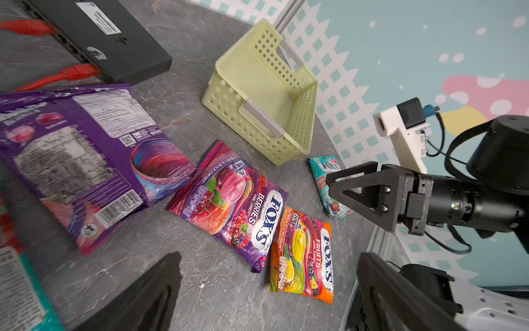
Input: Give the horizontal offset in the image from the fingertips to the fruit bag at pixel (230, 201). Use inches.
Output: 2.1 in left.
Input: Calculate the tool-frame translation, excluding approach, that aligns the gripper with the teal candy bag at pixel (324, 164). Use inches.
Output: 5.9 in right, 5.5 in down.
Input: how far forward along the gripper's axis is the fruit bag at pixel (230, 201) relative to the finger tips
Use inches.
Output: 6.0 in.
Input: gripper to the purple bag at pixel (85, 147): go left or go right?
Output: Left.
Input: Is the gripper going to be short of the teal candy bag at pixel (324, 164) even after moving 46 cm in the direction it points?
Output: No.
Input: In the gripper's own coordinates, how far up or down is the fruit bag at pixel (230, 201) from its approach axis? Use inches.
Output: 3.3 in down.
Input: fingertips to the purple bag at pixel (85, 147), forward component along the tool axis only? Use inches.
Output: 4.2 in.
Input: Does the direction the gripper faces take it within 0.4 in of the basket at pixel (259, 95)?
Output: No.
